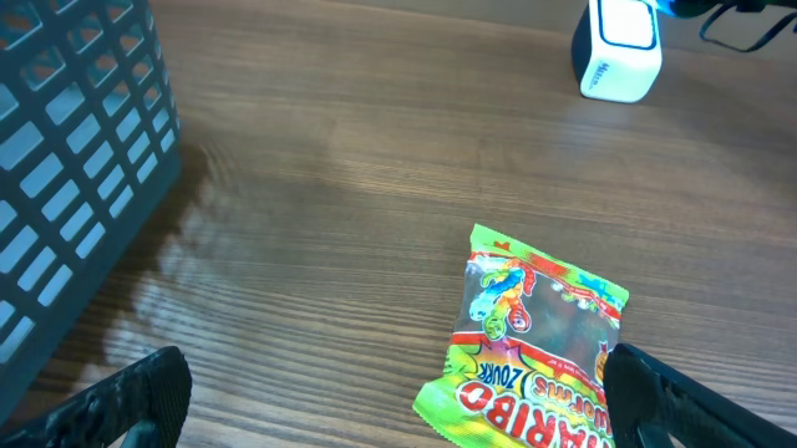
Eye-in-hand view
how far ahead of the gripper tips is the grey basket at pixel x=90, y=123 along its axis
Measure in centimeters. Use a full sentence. Moving straight along its axis, the tool tip reaches the level of the grey basket at pixel x=90, y=123 after 17.9 centimeters.
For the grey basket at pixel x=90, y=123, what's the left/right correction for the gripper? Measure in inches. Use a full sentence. The left/right gap between the gripper fingers and the grey basket at pixel x=90, y=123 measures 7.6 inches to the left.
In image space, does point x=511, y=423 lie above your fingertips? No.
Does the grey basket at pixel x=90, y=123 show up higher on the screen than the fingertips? Yes.
